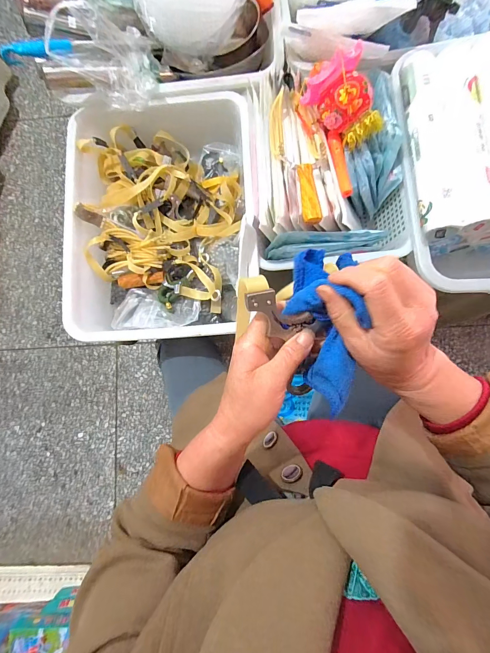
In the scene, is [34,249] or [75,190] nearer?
[75,190]

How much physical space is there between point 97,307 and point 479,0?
95.6cm

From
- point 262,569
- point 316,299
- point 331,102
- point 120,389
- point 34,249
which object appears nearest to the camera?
point 262,569

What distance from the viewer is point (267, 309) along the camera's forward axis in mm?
272

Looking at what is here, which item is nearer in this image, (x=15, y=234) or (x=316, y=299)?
(x=316, y=299)

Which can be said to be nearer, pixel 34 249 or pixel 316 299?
pixel 316 299

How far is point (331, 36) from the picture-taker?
1.776 feet

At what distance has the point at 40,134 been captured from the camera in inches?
51.33

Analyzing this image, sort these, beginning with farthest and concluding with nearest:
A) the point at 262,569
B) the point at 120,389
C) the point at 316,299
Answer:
the point at 120,389 → the point at 316,299 → the point at 262,569

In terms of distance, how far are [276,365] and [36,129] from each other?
1623mm

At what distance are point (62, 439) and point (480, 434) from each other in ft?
3.946

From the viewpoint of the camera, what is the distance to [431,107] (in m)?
0.488

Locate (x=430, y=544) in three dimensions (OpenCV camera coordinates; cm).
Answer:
(11.9, 13.9, 19.9)

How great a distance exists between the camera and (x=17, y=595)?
0.892m

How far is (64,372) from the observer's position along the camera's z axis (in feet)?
3.667

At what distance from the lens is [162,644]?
0.184 metres

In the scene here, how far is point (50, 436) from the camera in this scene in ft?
3.548

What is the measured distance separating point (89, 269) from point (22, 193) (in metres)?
0.983

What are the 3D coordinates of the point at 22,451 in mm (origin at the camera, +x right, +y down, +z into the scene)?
(-771, 434, 1079)

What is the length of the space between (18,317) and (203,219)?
0.928 m

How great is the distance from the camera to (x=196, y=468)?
11.39 inches

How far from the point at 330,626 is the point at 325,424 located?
0.907 ft

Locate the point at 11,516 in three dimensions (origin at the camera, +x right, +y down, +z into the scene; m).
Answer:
(-0.784, 0.639, 1.045)
